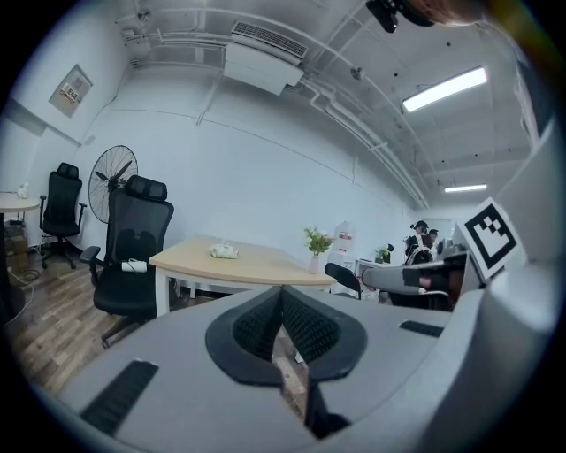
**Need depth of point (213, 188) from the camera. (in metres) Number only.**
1.374

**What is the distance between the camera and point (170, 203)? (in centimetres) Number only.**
94.4

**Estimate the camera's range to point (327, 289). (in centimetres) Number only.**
76.6

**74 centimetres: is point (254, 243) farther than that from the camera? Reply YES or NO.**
YES

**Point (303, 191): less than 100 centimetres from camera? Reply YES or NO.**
NO

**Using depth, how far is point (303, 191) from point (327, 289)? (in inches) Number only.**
53.5

